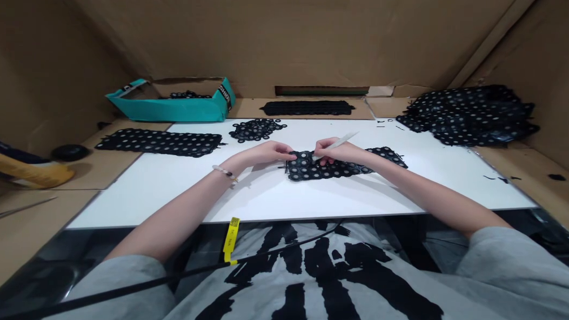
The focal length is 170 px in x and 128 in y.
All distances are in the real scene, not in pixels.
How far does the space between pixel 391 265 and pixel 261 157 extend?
12.15 inches

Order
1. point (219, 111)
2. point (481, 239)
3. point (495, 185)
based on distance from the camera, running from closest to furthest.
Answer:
point (481, 239) < point (495, 185) < point (219, 111)

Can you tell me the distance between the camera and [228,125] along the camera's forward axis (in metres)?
0.563

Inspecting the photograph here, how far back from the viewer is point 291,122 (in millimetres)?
556

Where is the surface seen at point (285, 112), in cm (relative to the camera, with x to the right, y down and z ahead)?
(0.6, -21.4, 58.4)

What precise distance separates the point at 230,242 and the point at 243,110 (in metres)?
0.570

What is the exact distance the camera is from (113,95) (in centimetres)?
52.4

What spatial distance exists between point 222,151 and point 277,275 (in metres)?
0.364

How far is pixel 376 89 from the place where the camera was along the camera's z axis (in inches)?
28.56

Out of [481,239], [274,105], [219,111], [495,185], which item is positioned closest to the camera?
[481,239]

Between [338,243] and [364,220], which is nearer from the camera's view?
[338,243]

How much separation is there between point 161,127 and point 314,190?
0.519 metres

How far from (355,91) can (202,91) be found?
578mm

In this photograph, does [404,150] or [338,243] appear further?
[404,150]

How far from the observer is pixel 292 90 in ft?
2.190

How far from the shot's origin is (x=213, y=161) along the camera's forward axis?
0.458 meters

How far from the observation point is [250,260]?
0.316 m

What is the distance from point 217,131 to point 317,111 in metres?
0.324

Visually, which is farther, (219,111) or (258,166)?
(219,111)

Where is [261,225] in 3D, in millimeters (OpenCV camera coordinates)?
(-55, 214, 445)

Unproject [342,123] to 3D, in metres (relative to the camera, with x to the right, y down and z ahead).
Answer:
(0.190, -0.156, 0.544)

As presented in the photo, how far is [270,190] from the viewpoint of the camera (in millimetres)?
366

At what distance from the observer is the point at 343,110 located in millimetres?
584
